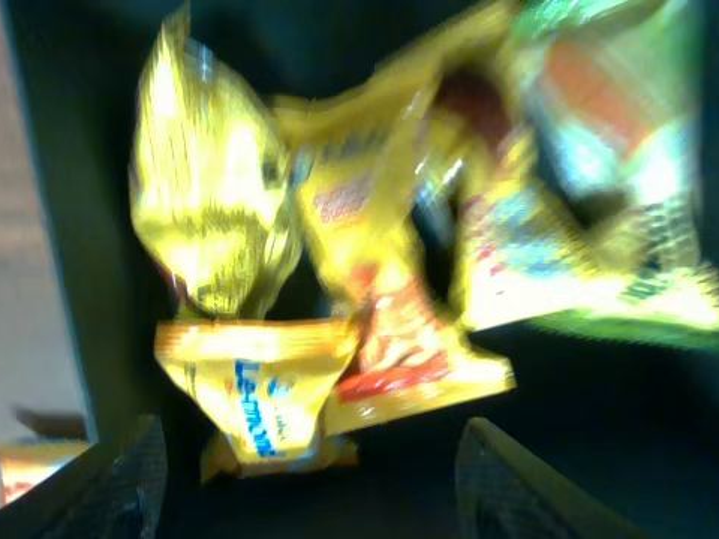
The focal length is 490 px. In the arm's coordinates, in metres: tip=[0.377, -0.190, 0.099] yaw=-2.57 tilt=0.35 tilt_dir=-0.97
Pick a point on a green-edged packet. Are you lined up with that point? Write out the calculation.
Green-edged packet: pixel (596, 195)
Going straight down, the gripper lands at: (307, 349)
Gap right in the picture ≈ 0.101 m
Gap up in the picture ≈ 0.052 m
Picture right, in the arm's axes = (cos(yaw), sin(yaw)) = (cos(-2.57), sin(-2.57)) = (-0.841, -0.541)
Picture up, in the arm's axes = (-sin(yaw), cos(yaw)) = (0.541, -0.841)
Move = gap right × picture right + gap up × picture up = 0.101 × (-0.841, -0.541) + 0.052 × (0.541, -0.841) = (-0.057, -0.098) m
Target = tip + move = (0.377, -0.190) + (-0.057, -0.098) = (0.320, -0.288) m
Distance to move = √((-0.057)² + (-0.098)²) = 0.113 m
Lined up (within 0.02 m)? 0.113 ≥ 0.02, so no
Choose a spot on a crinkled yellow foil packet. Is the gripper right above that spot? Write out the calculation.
Crinkled yellow foil packet: pixel (211, 195)
Going straight down, the gripper lands at: (307, 349)
Gap right in the picture ≈ -0.034 m
Gap up in the picture ≈ 0.050 m
Picture right, in the arm's axes = (cos(yaw), sin(yaw)) = (cos(-2.57), sin(-2.57)) = (-0.841, -0.541)
Picture up, in the arm's axes = (-sin(yaw), cos(yaw)) = (0.541, -0.841)
Move = gap right × picture right + gap up × picture up = -0.034 × (-0.841, -0.541) + 0.050 × (0.541, -0.841) = (0.056, -0.024) m
Target = tip + move = (0.377, -0.190) + (0.056, -0.024) = (0.433, -0.214) m
Distance to move = √(0.056² + (-0.024)²) = 0.061 m
Lined up (within 0.02 m)? 0.061 ≥ 0.02, so no
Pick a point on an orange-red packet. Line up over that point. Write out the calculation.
Orange-red packet: pixel (391, 337)
Going straight down, the gripper lands at: (307, 349)
Gap right in the picture ≈ 0.026 m
Gap up in the picture ≈ 0.006 m
Picture right, in the arm's axes = (cos(yaw), sin(yaw)) = (cos(-2.57), sin(-2.57)) = (-0.841, -0.541)
Picture up, in the arm's axes = (-sin(yaw), cos(yaw)) = (0.541, -0.841)
Move = gap right × picture right + gap up × picture up = 0.026 × (-0.841, -0.541) + 0.006 × (0.541, -0.841) = (-0.019, -0.019) m
Target = tip + move = (0.377, -0.190) + (-0.019, -0.019) = (0.358, -0.209) m
Distance to move = √((-0.019)² + (-0.019)²) = 0.027 m
Lined up before moving (within 0.02 m)? 0.027 ≥ 0.02, so no
